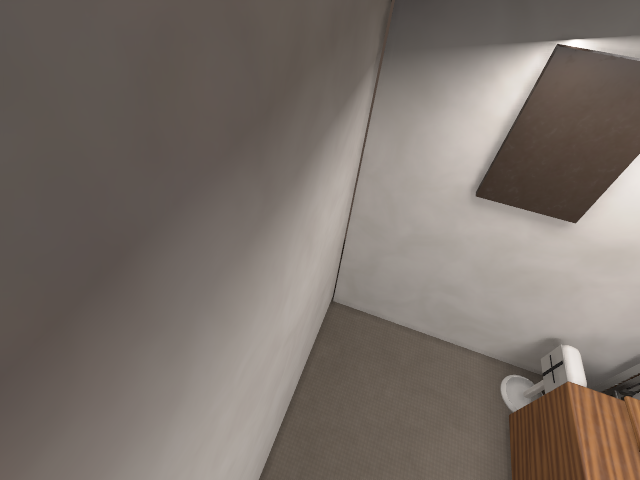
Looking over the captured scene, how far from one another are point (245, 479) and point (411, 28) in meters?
2.202

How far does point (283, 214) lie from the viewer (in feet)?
2.812

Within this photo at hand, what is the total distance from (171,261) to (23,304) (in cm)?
18.5

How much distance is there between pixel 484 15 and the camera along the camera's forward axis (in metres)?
1.256

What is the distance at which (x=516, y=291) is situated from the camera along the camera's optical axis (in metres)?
2.134

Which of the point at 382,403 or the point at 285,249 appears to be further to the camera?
the point at 382,403

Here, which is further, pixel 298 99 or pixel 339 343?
pixel 339 343

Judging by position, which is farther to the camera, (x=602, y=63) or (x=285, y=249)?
(x=602, y=63)

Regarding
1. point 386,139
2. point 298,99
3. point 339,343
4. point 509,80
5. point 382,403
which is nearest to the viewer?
point 298,99

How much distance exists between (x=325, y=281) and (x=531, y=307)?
1.416 meters

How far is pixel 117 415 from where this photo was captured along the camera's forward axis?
43.8cm

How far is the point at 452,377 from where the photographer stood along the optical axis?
2.561 m

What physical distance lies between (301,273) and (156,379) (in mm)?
837

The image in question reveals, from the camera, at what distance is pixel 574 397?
1.829m

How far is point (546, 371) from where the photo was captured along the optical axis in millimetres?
2199

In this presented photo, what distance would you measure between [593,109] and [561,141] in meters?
0.155

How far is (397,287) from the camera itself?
8.275 feet

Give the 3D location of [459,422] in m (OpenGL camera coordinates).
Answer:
(1.017, -1.331, -2.337)

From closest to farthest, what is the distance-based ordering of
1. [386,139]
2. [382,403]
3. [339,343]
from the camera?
[386,139] → [382,403] → [339,343]

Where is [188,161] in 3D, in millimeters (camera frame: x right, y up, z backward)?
(-171, 102, -416)

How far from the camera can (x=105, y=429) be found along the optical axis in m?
0.423

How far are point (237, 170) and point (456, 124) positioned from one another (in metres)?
1.370

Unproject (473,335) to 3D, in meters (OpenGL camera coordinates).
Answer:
(1.243, -0.773, -2.596)
